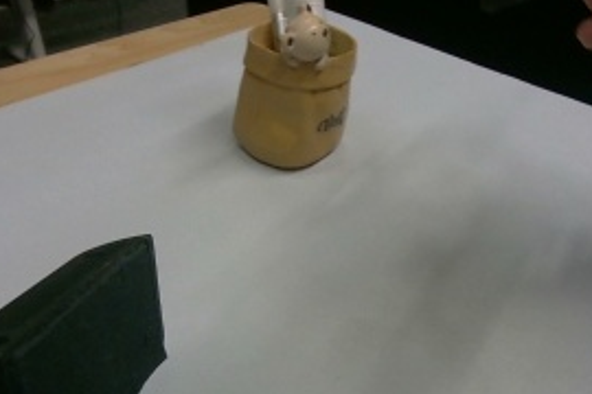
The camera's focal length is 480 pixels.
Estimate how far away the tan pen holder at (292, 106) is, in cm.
32.1
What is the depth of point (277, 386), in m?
0.209
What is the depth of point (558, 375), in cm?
23.7
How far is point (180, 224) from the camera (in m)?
0.276
